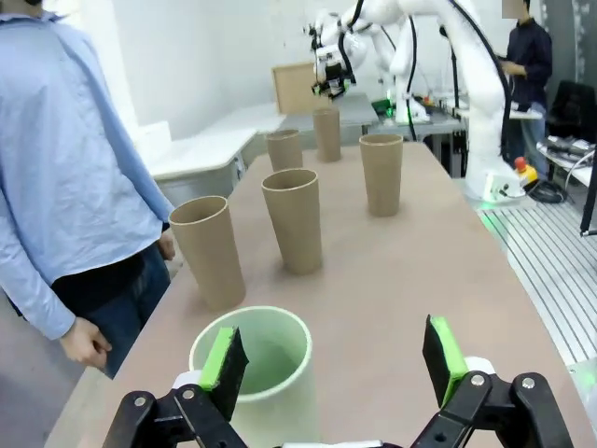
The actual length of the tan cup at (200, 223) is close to 171 mm.
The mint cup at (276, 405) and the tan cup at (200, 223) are 280 mm apart.
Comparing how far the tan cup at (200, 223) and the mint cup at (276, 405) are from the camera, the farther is the tan cup.
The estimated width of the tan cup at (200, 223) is 75 mm.
